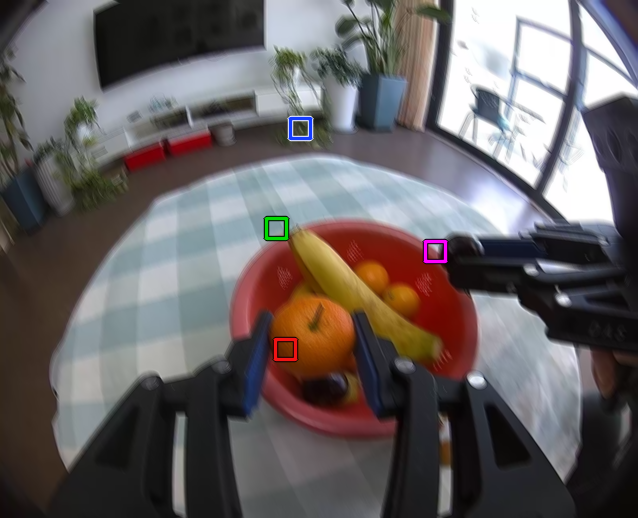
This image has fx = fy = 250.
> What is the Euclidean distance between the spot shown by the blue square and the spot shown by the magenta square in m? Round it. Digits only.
1.76
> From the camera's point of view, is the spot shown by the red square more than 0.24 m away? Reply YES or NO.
NO.
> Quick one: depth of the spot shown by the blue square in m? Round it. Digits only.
1.68
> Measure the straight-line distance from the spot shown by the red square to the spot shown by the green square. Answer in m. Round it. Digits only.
0.24
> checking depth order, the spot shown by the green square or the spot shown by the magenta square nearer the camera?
spot shown by the magenta square
